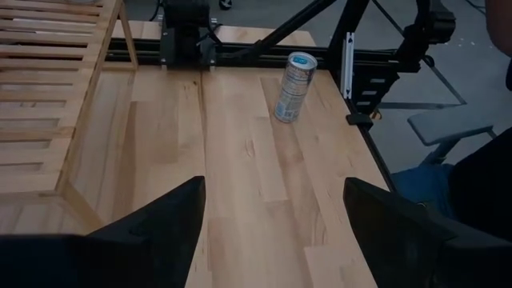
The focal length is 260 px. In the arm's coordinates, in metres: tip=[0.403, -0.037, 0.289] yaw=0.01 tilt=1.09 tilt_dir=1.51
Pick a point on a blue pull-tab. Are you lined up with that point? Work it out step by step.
Blue pull-tab: at (299, 60)
Going straight down, the gripper lands: below the picture
Error right in the picture: about 0.081 m
Error up in the picture: about 0.359 m
Picture right, in the arm's axes = (cos(yaw), sin(yaw)) = (cos(0.01), sin(0.01)) = (1.000, 0.010)
Picture up, in the arm's axes = (-sin(yaw), cos(yaw)) = (-0.010, 1.000)
Move = error right * picture right + error up * picture up = 0.081 * (1.000, 0.010) + 0.359 * (-0.010, 1.000) = (0.077, 0.360) m
Goal = tip + move = (0.403, -0.037) + (0.077, 0.360) = (0.480, 0.323) m
Length of the move = sqrt(0.077^2 + 0.360^2) = 0.368 m
Lined up (within 0.02 m)? 0.368 >= 0.02, so no
